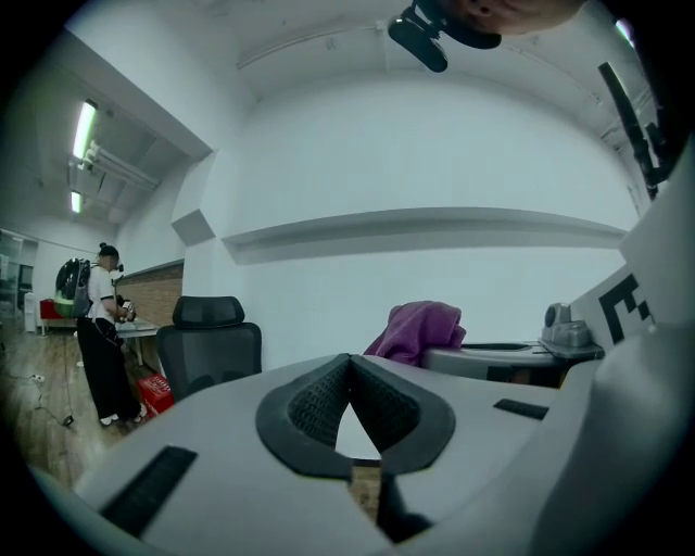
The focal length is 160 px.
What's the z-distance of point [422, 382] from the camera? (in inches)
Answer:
2.5 in
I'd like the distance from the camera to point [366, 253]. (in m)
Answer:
0.884 m
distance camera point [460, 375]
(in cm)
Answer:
9.2 cm
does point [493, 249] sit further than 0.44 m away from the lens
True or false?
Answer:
true
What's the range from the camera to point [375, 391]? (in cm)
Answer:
7.5 cm
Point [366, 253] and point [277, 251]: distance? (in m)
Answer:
0.561 m
